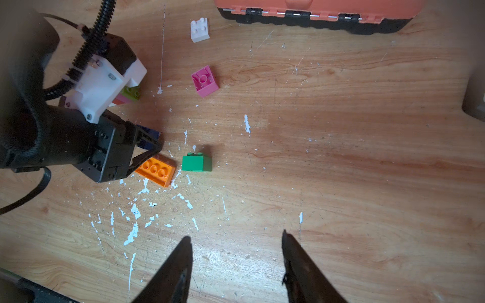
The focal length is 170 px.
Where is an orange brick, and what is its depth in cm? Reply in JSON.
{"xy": [154, 169], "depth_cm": 27.5}
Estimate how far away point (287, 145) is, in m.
0.239
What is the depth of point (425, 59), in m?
0.216
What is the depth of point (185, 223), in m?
0.256
